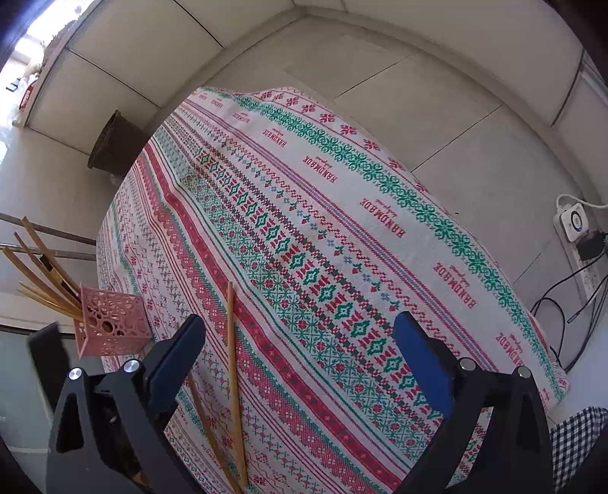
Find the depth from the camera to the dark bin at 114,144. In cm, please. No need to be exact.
Approx. 59 cm

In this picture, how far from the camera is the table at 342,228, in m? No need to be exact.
Approx. 0.17 m

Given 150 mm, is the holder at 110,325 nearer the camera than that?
No

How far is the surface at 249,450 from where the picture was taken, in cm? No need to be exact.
Approx. 17 cm

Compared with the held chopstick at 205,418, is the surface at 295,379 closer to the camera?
Yes

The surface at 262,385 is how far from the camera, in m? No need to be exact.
Approx. 0.18 m

